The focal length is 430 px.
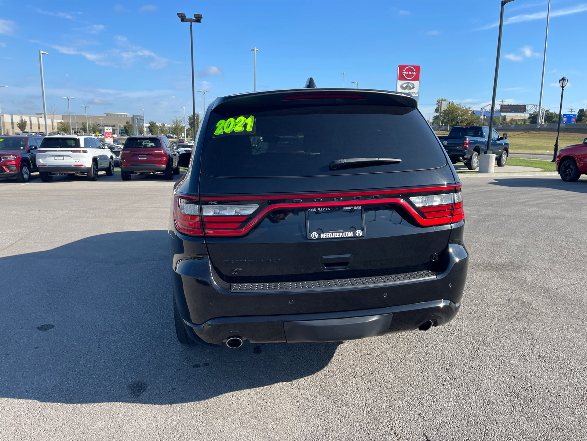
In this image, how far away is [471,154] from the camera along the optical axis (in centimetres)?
1964

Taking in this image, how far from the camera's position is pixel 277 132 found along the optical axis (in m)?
2.73

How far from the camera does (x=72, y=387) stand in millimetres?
2924

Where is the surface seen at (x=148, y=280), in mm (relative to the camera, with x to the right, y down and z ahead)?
(-1664, 690, 4980)

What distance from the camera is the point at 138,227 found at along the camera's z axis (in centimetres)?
795

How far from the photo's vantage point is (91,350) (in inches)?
134

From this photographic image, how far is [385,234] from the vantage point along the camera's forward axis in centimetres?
260

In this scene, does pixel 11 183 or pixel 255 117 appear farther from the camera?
pixel 11 183

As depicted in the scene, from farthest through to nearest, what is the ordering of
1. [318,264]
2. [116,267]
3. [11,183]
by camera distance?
[11,183] → [116,267] → [318,264]

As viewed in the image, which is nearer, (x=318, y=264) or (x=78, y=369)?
(x=318, y=264)

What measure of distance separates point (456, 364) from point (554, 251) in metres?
3.98

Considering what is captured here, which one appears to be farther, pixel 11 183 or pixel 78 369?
pixel 11 183

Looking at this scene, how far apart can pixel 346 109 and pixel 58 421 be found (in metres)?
2.61

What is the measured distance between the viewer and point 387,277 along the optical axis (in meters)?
2.65

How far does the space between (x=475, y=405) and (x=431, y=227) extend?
114 centimetres

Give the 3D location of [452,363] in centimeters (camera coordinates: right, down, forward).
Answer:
(118, 106, 322)

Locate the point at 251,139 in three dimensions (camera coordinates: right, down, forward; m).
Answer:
(-0.26, -0.50, 2.67)

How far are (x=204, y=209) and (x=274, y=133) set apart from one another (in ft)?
2.17

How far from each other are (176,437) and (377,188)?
1830 mm

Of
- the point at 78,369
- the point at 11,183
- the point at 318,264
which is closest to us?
the point at 318,264

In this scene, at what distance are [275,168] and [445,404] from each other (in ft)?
5.96

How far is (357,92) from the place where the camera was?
2.85 meters

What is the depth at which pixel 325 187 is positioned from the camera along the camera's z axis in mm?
2523
